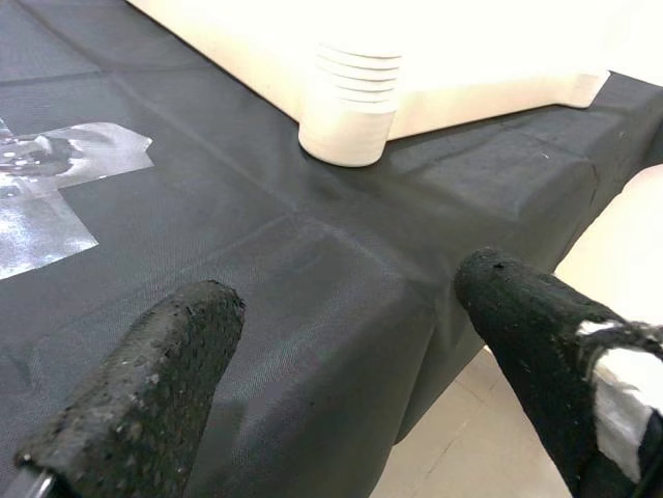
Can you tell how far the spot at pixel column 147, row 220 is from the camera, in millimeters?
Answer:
191 mm
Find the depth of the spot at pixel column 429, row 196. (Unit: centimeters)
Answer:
25.2 cm
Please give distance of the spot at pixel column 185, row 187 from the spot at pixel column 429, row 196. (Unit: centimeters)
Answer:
13.9 cm
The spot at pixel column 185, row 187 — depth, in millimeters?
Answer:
216 mm
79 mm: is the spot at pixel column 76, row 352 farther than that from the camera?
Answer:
Yes
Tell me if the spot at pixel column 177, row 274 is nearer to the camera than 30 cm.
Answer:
Yes
